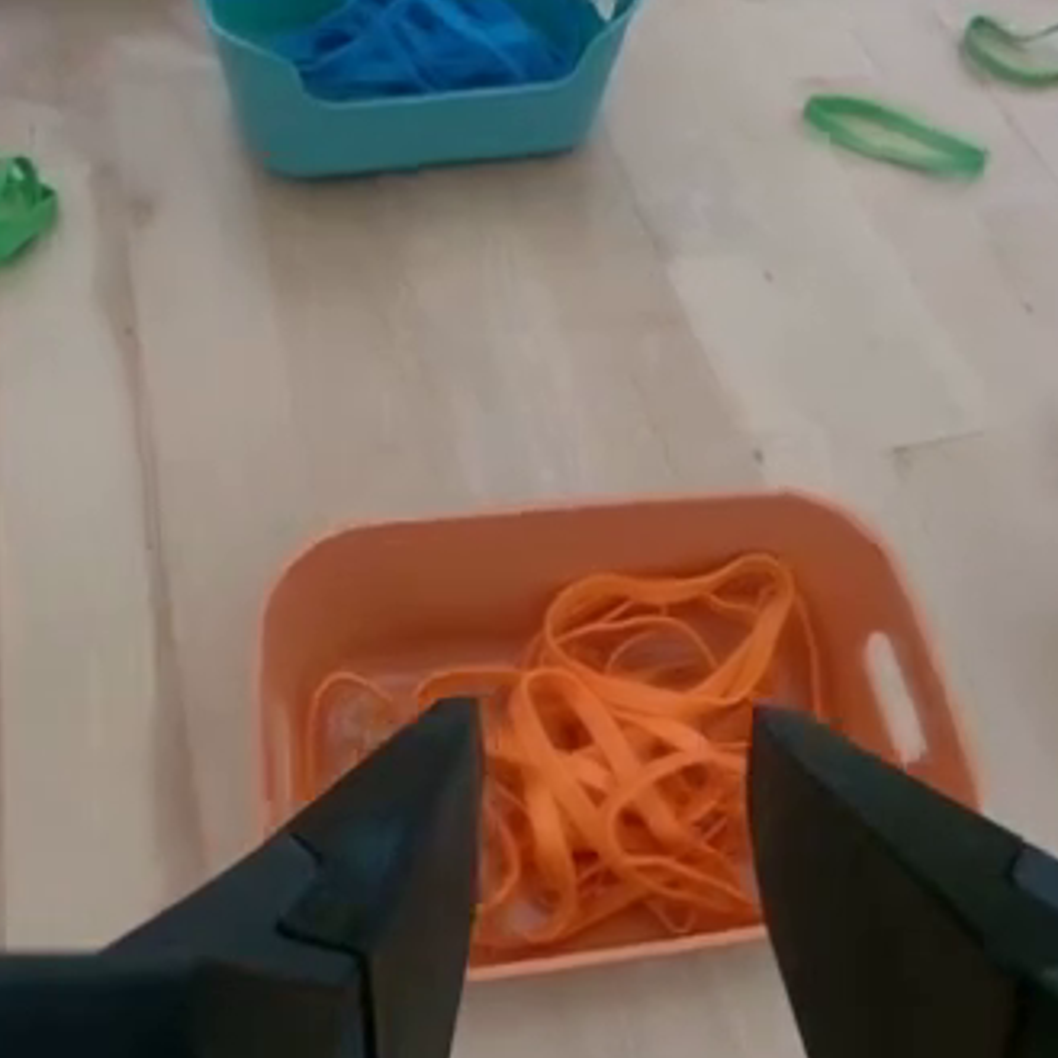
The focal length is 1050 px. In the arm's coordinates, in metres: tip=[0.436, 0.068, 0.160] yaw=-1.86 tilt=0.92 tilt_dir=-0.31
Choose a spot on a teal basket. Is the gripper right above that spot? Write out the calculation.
Teal basket: pixel (316, 139)
Spot straight below the gripper: (547, 1009)
Error right in the picture ≈ -0.082 m
Error up in the picture ≈ 0.280 m
Picture right, in the arm's axes = (cos(yaw), sin(yaw)) = (cos(-1.86), sin(-1.86)) = (-0.285, -0.958)
Picture up, in the arm's axes = (-sin(yaw), cos(yaw)) = (0.958, -0.285)
Move = error right × picture right + error up × picture up = -0.082 × (-0.285, -0.958) + 0.280 × (0.958, -0.285) = (0.292, -0.001) m
Goal = tip + move = (0.436, 0.068) + (0.292, -0.001) = (0.728, 0.067) m
Distance to move = √(0.292² + (-0.001)²) = 0.292 m
Lined up (within 0.02 m)? 0.292 ≥ 0.02, so no
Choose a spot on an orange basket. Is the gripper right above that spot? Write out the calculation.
Orange basket: pixel (410, 599)
Spot straight below the gripper: (547, 1009)
Error right in the picture ≈ -0.037 m
Error up in the picture ≈ 0.091 m
Picture right, in the arm's axes = (cos(yaw), sin(yaw)) = (cos(-1.86), sin(-1.86)) = (-0.285, -0.958)
Picture up, in the arm's axes = (-sin(yaw), cos(yaw)) = (0.958, -0.285)
Move = error right × picture right + error up × picture up = -0.037 × (-0.285, -0.958) + 0.091 × (0.958, -0.285) = (0.098, 0.010) m
Goal = tip + move = (0.436, 0.068) + (0.098, 0.010) = (0.534, 0.078) m
Distance to move = √(0.098² + 0.010²) = 0.099 m
Lined up (within 0.02 m)? 0.099 ≥ 0.02, so no
